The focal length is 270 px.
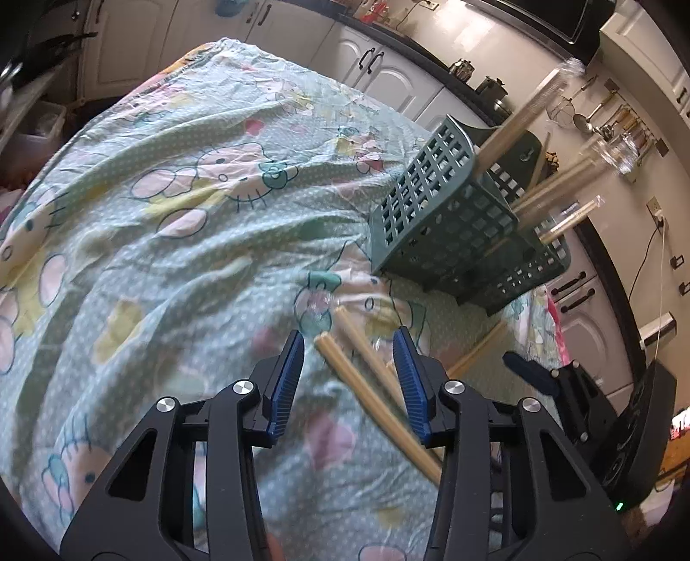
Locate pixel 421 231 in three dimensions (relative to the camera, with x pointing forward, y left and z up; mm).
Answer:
(177, -53, 30)

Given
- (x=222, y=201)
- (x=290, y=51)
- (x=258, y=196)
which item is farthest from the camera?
(x=290, y=51)

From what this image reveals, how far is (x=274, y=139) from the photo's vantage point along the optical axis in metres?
0.238

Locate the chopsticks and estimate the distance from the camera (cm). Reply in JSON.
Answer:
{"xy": [367, 389], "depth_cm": 14.9}

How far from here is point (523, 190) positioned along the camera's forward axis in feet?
0.703

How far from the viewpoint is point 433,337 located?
0.206 metres

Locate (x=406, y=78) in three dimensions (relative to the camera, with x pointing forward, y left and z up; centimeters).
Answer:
(80.4, -23.7, 75.8)

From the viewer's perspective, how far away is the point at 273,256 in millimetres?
168

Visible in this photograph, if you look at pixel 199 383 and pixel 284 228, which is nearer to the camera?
pixel 199 383

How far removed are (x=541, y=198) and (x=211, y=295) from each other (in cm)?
21.7

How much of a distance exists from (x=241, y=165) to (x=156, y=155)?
2.93 inches

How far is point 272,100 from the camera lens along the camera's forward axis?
278mm

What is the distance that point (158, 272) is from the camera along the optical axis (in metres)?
0.123

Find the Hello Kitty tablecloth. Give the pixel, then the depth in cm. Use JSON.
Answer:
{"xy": [173, 225], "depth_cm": 14.0}

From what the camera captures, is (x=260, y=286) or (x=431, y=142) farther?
(x=431, y=142)

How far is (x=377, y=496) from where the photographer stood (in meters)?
0.115

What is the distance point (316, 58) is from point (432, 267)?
150.4 cm

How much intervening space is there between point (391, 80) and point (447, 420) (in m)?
1.151

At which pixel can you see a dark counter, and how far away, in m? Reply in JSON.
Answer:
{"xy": [408, 52], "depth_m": 0.737}

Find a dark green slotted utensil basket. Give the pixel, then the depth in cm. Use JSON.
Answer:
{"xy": [453, 229], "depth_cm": 17.4}

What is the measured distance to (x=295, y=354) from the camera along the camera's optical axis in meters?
0.103
